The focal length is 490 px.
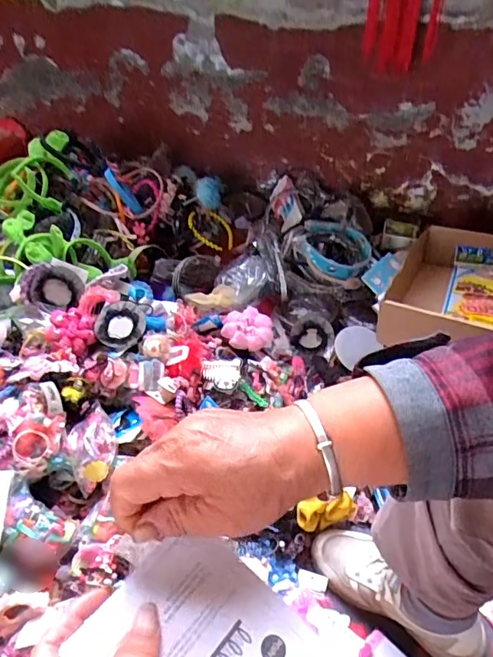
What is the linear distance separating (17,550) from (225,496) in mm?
607

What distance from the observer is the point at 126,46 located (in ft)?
4.317

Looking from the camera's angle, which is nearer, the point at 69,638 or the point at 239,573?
the point at 69,638

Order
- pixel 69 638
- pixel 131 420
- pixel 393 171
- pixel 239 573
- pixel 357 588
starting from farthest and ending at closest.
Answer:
pixel 393 171, pixel 131 420, pixel 357 588, pixel 239 573, pixel 69 638

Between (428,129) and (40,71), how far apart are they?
1.123 meters

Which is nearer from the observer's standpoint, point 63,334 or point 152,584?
point 152,584

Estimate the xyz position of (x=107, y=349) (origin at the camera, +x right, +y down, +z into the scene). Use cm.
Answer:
(-26.0, 3.9, 91.5)

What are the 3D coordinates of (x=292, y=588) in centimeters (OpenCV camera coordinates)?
(6.2, 35.5, 66.8)

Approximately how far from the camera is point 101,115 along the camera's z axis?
147.9 cm

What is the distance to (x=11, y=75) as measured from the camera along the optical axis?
4.852 feet

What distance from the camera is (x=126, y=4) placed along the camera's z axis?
124.2 cm

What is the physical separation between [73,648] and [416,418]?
0.215 m

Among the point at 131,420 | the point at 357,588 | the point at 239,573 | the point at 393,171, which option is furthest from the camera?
the point at 393,171

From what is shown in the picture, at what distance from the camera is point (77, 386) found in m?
0.810

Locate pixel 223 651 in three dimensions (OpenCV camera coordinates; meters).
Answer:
(-0.012, 0.167, 0.254)

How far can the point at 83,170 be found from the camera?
1.114m

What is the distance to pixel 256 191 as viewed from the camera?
133.6 cm

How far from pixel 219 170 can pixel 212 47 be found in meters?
0.325

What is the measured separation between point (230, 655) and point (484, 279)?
87.4 cm

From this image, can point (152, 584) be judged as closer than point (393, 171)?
Yes

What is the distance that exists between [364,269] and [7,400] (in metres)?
0.726

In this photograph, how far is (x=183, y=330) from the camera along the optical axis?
978 millimetres

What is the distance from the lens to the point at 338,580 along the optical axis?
0.688 m
